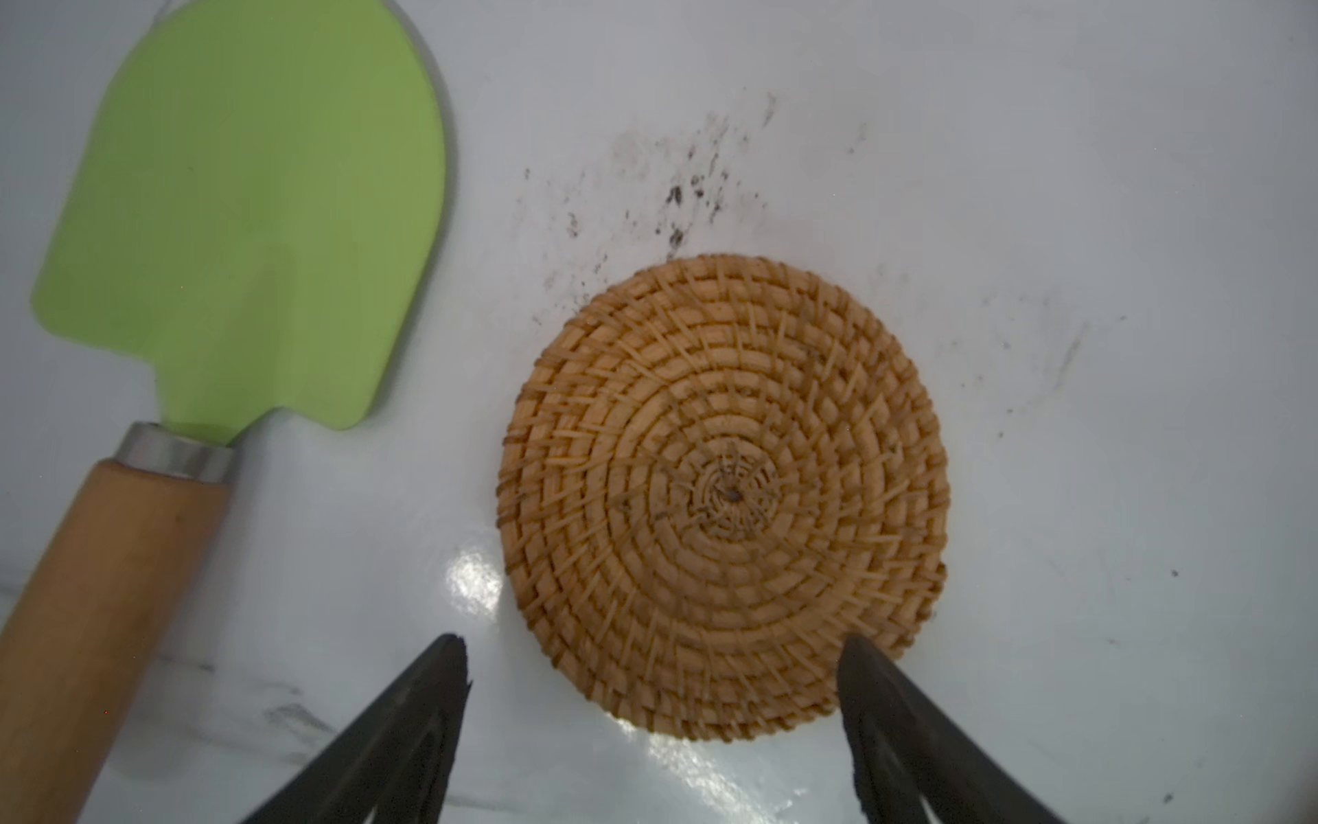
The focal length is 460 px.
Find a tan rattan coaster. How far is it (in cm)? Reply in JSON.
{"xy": [725, 476], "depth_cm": 11.1}
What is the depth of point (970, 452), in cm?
11.4
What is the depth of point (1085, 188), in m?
0.116
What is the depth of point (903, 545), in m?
0.110
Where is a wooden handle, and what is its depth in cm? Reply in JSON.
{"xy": [117, 570], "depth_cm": 9.1}
